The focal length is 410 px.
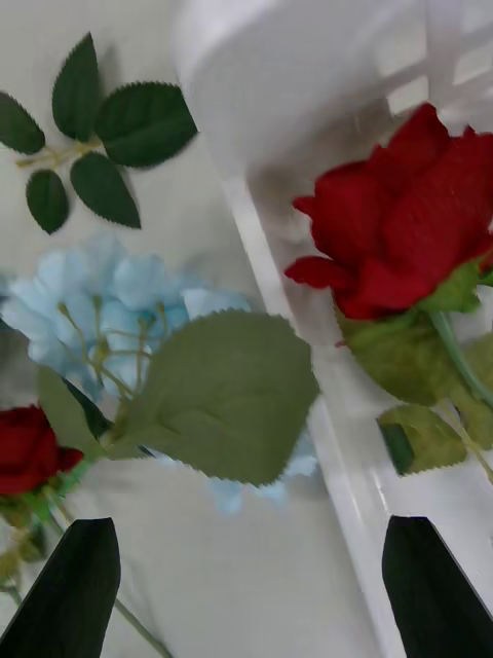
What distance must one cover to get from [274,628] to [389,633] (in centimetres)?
10.7

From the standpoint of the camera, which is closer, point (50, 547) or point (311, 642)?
point (311, 642)

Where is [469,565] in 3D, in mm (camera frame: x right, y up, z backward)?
(128, -132, -223)

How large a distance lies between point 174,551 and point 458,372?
253 mm

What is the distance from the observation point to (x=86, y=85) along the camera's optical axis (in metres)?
0.241

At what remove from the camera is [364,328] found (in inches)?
7.42

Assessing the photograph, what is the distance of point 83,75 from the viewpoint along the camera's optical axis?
0.239 m

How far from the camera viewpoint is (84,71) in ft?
0.783

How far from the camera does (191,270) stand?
25.5cm

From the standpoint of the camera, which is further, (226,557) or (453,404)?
(226,557)

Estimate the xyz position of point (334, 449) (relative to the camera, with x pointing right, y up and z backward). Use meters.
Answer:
(0.048, -0.061, -0.207)

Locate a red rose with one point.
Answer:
(402,227)

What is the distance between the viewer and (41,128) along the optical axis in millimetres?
276

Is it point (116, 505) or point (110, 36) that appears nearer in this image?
point (110, 36)

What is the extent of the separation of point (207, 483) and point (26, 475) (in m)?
0.126

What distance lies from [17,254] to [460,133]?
30.3cm

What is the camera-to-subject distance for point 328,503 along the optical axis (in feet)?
0.829

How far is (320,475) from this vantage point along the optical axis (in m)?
0.251
